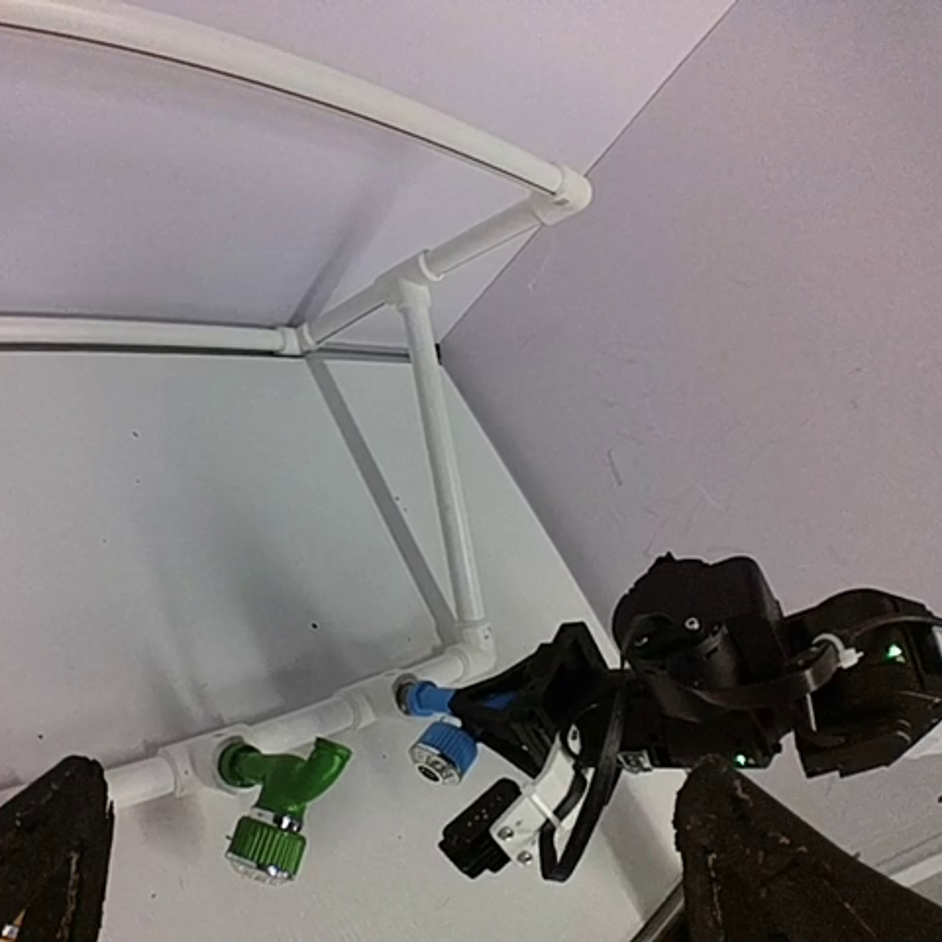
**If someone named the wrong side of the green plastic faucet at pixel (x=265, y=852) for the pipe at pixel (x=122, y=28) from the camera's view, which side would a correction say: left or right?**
left

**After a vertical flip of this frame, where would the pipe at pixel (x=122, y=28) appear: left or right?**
left

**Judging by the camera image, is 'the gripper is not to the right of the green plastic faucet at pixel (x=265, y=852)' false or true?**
false

